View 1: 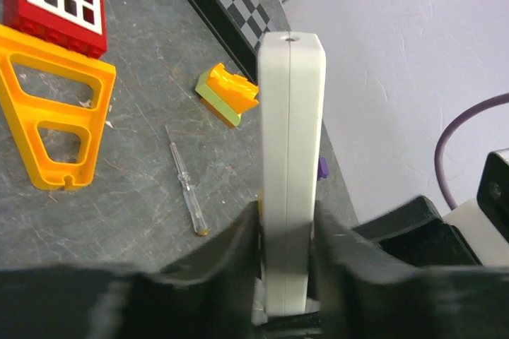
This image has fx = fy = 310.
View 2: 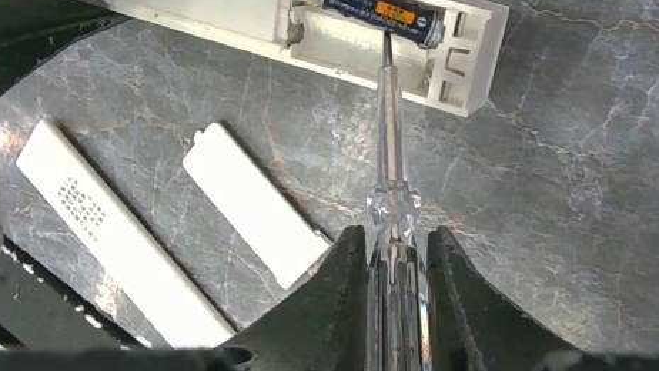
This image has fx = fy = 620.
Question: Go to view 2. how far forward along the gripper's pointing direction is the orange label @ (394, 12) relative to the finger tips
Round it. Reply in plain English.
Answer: Measured along the approach axis, the fingertips are short of the orange label @ (394, 12) by 2 in.

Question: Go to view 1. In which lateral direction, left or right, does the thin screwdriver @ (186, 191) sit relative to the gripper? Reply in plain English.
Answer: For alignment with the thin screwdriver @ (186, 191), the direction of travel is left.

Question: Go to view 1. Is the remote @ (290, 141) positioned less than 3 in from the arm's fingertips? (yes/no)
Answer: Yes

